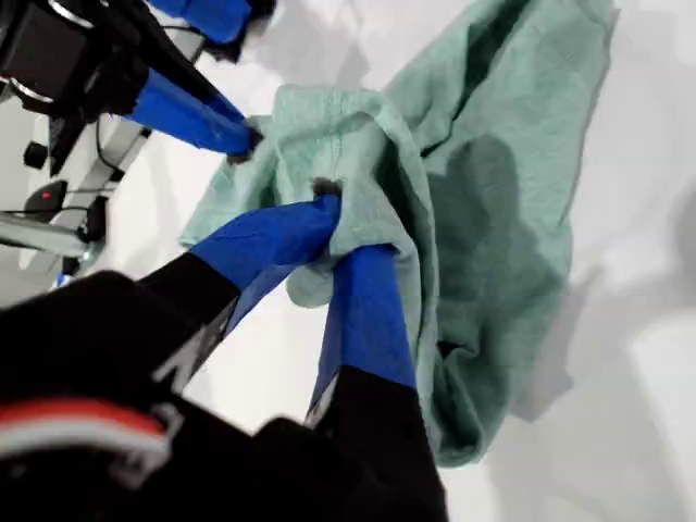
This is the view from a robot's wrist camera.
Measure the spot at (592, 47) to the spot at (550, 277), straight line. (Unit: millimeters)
92
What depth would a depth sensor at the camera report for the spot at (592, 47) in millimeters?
209
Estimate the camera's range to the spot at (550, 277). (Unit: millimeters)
201
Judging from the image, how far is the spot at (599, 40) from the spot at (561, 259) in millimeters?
87
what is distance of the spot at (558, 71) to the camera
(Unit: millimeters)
212
